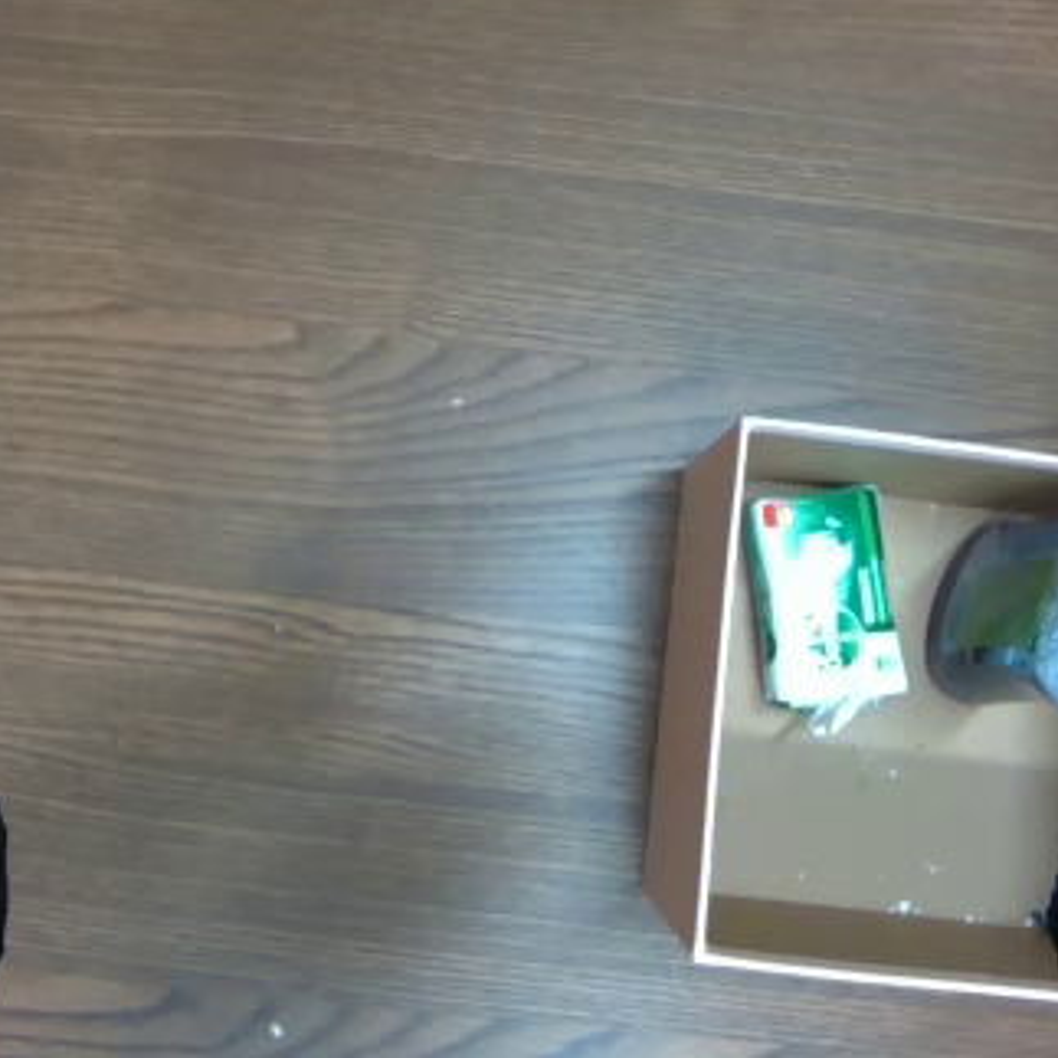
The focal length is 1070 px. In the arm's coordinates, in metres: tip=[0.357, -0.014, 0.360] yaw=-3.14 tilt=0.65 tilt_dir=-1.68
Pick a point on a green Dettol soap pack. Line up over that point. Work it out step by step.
Green Dettol soap pack: pixel (817, 545)
Spot straight below the gripper: (460, 712)
Offset right in the image ≈ 0.146 m
Offset up in the image ≈ 0.071 m
Image right, in the arm's axes = (cos(yaw), sin(yaw)) = (cos(-3.14), sin(-3.14)) = (-1.000, -0.002)
Image up, in the arm's axes = (-sin(yaw), cos(yaw)) = (0.002, -1.000)
Move = offset right × image right + offset up × image up = 0.146 × (-1.000, -0.002) + 0.071 × (0.002, -1.000) = (-0.146, -0.071) m
New position = tip + move = (0.357, -0.014) + (-0.146, -0.071) = (0.211, -0.085) m
Length of the move = √((-0.146)² + (-0.071)²) = 0.162 m
Lined up before moving (within 0.02 m)? 0.162 ≥ 0.02, so no
